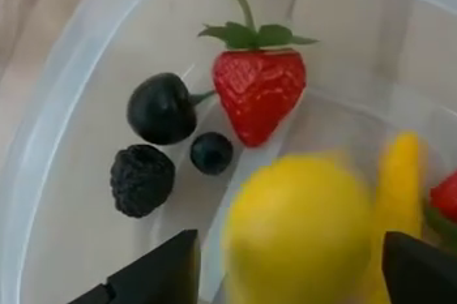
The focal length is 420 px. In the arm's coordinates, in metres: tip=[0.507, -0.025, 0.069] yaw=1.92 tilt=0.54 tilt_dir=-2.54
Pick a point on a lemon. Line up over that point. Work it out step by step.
Lemon: pixel (297, 249)
Where the gripper would land: (295, 248)
Gap right in the picture ≈ 0.001 m
Gap up in the picture ≈ 0.000 m
Picture right, in the arm's axes = (cos(yaw), sin(yaw)) = (cos(1.92), sin(1.92)) = (-0.342, 0.940)
Picture up, in the arm's axes = (-sin(yaw), cos(yaw)) = (-0.940, -0.342)
Move = gap right × picture right + gap up × picture up = 0.001 × (-0.342, 0.940) + 0.000 × (-0.940, -0.342) = (0.000, 0.001) m
New position = tip + move = (0.507, -0.025) + (0.000, 0.001) = (0.507, -0.024) m
Distance to move = √(0.000² + 0.001²) = 0.001 m
Lined up before moving (within 0.02 m)? 0.001 < 0.02, so yes
